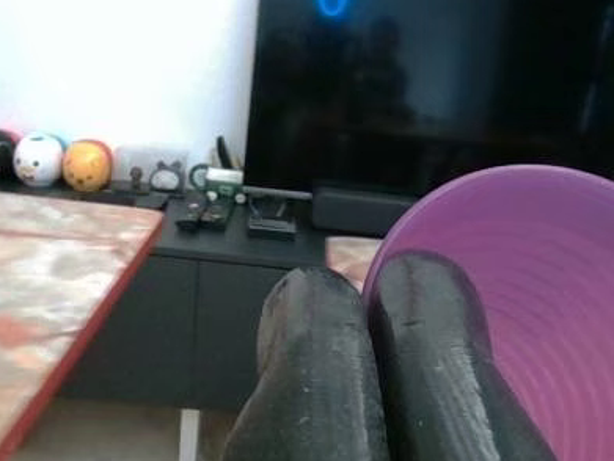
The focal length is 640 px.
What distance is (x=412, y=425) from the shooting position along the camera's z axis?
63mm

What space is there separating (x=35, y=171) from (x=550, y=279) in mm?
1482

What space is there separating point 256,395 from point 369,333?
2.2 centimetres

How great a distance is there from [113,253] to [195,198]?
795 mm

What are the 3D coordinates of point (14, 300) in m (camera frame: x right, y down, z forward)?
(-0.248, 0.060, 0.542)

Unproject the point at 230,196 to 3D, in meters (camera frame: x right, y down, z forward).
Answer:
(-0.181, -0.079, 1.509)

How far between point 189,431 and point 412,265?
144.5cm

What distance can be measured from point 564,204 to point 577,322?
0.027m

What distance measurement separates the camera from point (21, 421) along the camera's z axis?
394mm

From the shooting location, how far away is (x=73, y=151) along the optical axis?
4.814 feet

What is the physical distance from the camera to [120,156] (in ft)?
5.143

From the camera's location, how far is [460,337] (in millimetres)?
73

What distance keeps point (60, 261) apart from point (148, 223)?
0.548 feet

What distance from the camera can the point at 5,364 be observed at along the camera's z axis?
0.443 m

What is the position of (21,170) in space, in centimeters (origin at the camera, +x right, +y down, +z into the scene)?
(-64.4, -13.6, 145.2)

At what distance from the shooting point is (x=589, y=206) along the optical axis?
4.90 inches

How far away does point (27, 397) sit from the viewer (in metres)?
0.409

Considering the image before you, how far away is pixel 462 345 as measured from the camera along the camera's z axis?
72 mm
